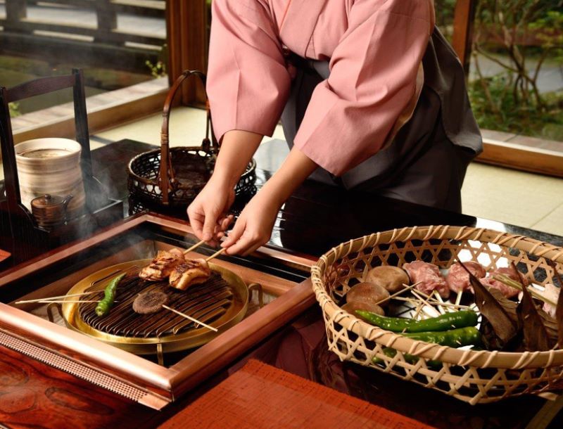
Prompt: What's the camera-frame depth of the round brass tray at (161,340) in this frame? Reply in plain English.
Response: It's about 1.39 meters away.

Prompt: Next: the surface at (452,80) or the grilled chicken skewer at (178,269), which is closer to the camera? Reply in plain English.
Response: Looks like the grilled chicken skewer at (178,269).

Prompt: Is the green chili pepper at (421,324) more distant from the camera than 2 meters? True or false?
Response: false

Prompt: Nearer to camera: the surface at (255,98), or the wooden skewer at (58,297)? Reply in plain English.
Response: The closer one is the wooden skewer at (58,297).

